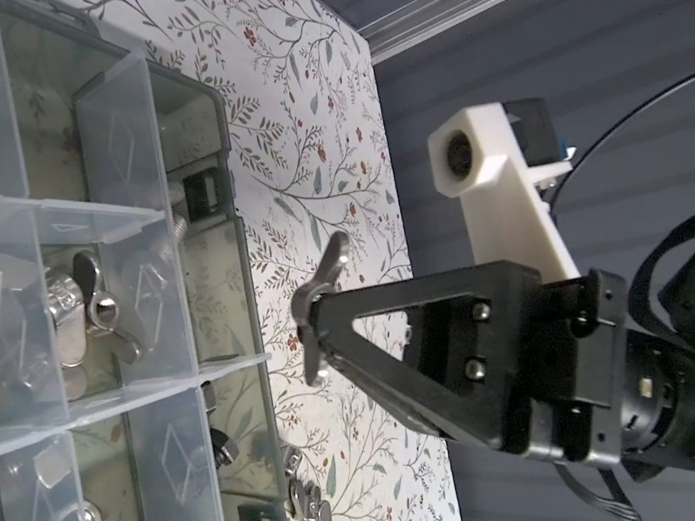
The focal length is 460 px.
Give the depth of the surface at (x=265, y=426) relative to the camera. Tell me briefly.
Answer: Depth: 25.5 centimeters.
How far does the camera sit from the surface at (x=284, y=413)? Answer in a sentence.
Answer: Its depth is about 34.5 centimeters.
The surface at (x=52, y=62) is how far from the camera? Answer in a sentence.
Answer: The surface at (x=52, y=62) sits about 19.9 centimeters away.
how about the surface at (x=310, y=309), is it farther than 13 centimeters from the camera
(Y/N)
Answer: Y
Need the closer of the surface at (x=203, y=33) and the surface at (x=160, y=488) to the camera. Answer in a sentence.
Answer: The surface at (x=160, y=488) is closer.
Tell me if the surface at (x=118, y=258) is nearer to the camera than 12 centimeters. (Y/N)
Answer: N
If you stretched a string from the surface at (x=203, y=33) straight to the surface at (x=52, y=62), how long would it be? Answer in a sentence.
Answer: It's about 16.5 centimeters.
